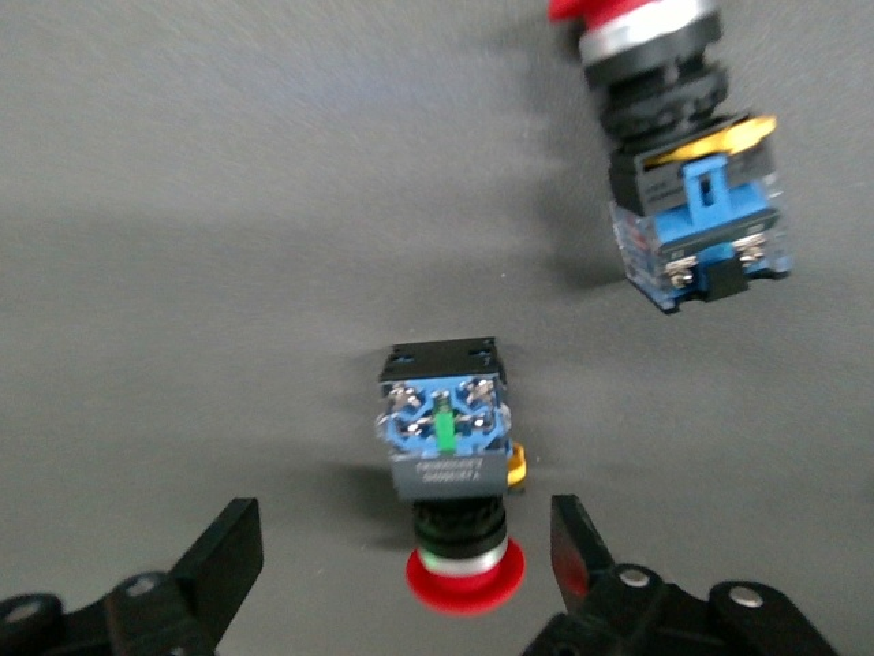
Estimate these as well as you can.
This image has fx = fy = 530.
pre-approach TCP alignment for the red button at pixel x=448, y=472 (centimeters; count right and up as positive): 1.2, 2.4
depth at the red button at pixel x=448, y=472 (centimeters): 15.0
